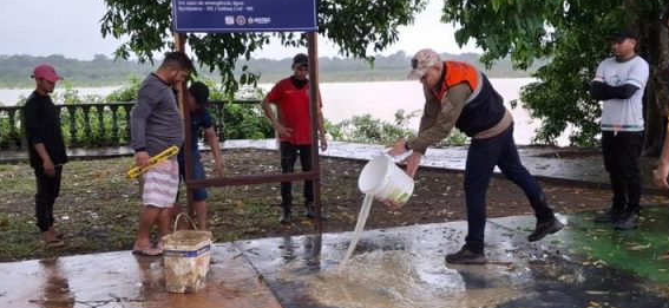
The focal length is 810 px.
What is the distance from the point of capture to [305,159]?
8090 millimetres

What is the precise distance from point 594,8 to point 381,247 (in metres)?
5.59

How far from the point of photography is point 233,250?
20.4 feet

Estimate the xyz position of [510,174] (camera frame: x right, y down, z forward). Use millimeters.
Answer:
(1308, 150, 5965)

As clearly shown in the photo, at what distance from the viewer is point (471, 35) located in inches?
253

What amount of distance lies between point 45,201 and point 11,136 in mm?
8795

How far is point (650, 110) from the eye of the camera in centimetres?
1180

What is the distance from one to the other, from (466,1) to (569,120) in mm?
9156

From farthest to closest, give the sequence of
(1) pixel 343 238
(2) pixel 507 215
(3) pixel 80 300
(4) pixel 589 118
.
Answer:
(4) pixel 589 118, (2) pixel 507 215, (1) pixel 343 238, (3) pixel 80 300

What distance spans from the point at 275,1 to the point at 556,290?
317 cm

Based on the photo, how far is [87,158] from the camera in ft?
45.7

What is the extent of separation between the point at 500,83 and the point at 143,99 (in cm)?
1759

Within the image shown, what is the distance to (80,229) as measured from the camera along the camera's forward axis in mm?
7798

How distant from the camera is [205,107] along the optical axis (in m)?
7.15

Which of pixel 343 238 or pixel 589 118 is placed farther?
pixel 589 118

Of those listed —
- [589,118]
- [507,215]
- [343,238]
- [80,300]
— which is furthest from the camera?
[589,118]

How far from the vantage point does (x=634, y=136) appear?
258 inches

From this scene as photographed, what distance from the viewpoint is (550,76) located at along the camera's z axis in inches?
584

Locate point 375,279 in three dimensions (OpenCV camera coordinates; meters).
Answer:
(0.28, 0.84, 5.37)

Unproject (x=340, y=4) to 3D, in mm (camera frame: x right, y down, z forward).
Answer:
(77, -1901, 10284)

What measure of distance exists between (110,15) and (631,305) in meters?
7.23

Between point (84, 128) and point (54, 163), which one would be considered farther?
point (84, 128)
